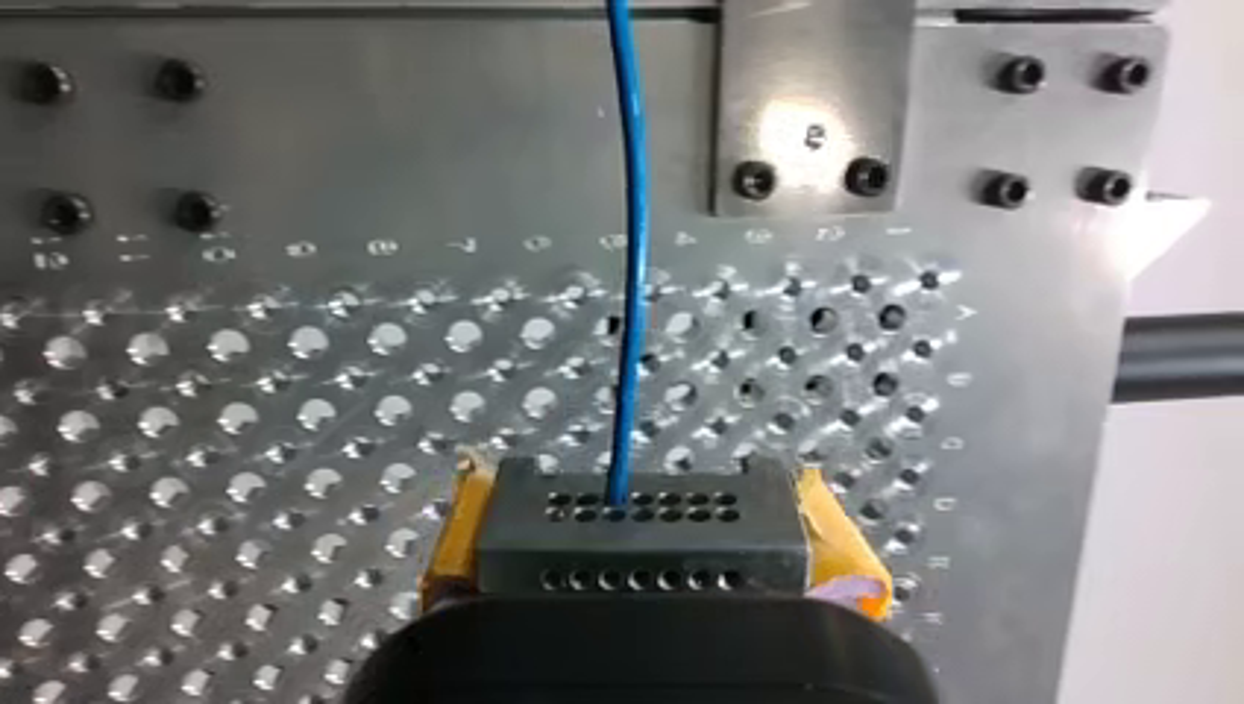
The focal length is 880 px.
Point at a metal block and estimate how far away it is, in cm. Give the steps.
Pixel: (814, 54)
Edges: (721, 103), (905, 112)
Size in pixels = sqrt((905 - 721)^2 + (112 - 103)^2) = 184 px
Real size: about 4.9 cm
Distance = focal length * real size / size in pixels = 880 * 4.9 / 184 = 23.4 cm
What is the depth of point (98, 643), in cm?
24.9
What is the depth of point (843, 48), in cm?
22.4
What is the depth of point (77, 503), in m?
0.237
